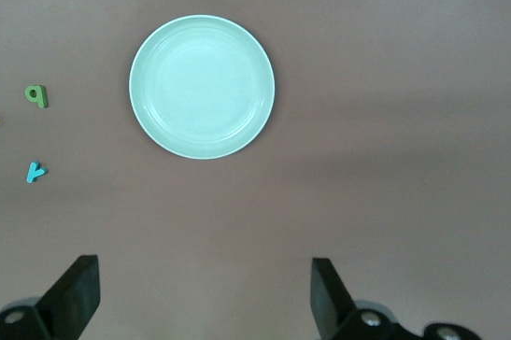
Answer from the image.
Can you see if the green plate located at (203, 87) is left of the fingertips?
yes

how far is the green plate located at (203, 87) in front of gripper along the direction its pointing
approx. 36.2 cm

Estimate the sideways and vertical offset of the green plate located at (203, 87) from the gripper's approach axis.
left: 2.7 cm / up: 8.5 cm

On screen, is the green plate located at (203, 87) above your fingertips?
yes

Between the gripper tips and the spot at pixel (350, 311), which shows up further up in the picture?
the gripper tips

